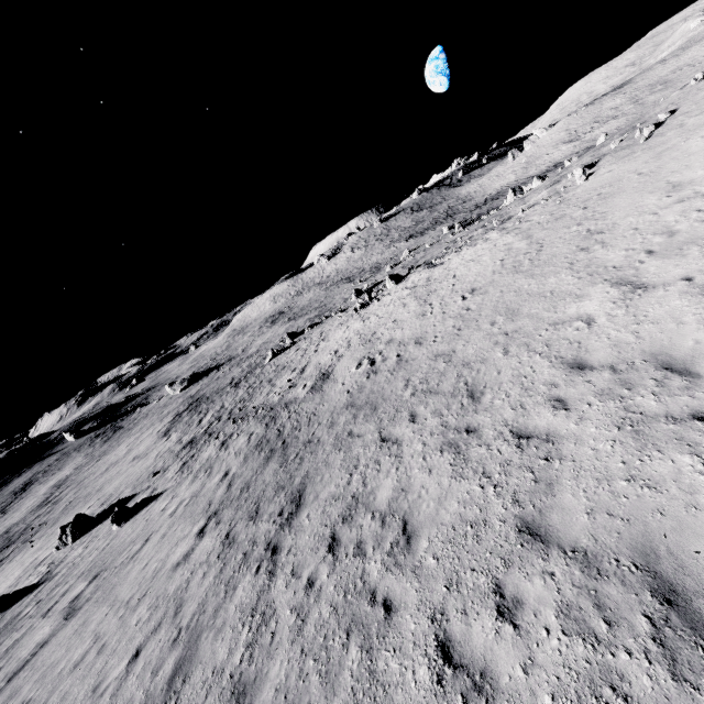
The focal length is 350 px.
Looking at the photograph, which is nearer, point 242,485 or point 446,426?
point 446,426

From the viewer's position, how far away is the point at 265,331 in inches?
3046

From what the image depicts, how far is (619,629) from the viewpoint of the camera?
406 centimetres

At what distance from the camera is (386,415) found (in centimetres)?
1166

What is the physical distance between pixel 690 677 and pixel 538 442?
148 inches

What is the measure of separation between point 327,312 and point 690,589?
163ft

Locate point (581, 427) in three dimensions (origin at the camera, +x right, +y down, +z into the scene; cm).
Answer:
(430, 141, 661)

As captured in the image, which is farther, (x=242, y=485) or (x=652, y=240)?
(x=242, y=485)

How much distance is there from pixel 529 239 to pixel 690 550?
48.5ft

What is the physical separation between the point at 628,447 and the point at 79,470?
59.7 metres

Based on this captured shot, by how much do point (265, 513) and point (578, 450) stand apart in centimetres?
878

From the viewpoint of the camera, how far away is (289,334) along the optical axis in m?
46.8

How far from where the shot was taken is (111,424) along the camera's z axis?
77.1 m

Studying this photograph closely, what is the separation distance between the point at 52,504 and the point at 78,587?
98.6 ft

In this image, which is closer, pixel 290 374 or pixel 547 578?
pixel 547 578

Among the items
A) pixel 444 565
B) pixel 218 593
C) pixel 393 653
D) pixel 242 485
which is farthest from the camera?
pixel 242 485

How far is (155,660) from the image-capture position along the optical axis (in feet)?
26.6

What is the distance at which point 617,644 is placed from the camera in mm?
3973

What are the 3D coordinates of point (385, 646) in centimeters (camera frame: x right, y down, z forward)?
(52, 459, 550)

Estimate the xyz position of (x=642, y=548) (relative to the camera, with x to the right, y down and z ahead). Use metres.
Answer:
(3.77, 2.54, 4.56)

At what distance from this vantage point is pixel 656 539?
14.9 ft

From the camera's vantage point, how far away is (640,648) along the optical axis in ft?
12.6

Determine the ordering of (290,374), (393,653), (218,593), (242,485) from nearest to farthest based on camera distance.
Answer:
(393,653) → (218,593) → (242,485) → (290,374)
